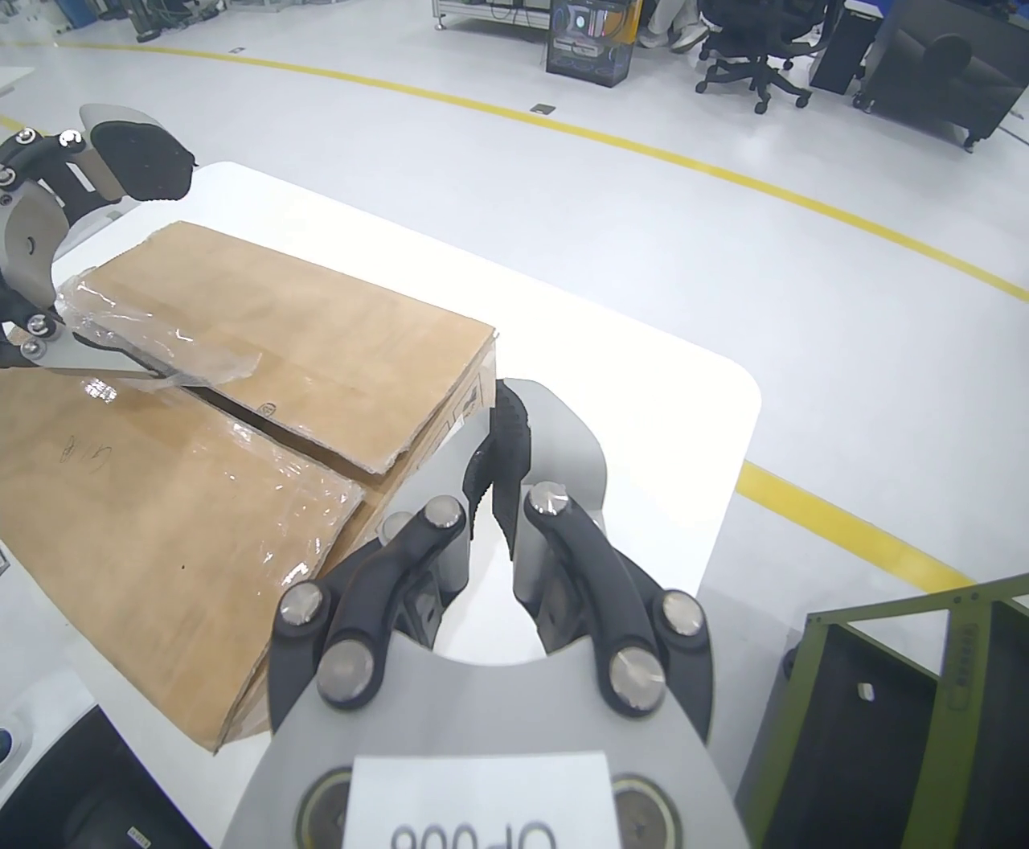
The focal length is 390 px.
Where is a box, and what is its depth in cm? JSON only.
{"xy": [166, 517], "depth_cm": 18.6}
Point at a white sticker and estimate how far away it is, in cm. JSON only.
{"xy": [537, 800], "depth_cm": 4.6}
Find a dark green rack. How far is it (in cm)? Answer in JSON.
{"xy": [801, 794], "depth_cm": 58.7}
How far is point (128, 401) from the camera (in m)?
0.223
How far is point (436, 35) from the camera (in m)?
2.716
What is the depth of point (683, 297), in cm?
132.4
